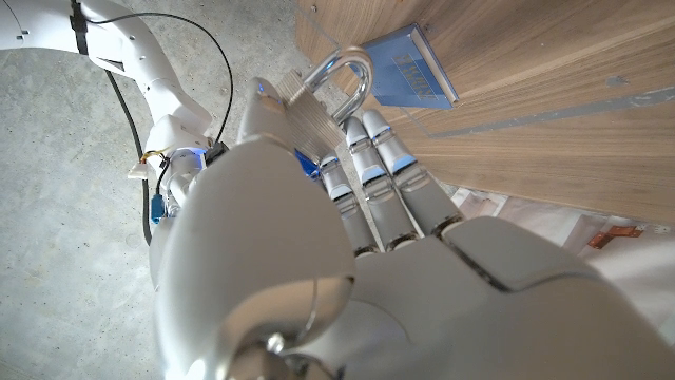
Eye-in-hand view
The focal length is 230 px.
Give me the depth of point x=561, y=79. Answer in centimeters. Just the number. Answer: 30.1
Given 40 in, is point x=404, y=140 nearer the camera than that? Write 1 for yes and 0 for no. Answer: 1
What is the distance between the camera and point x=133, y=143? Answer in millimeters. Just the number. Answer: 772
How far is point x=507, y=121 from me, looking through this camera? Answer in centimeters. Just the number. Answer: 42.4
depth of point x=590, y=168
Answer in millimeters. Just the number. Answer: 387
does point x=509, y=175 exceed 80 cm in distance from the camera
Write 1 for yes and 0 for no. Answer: 0
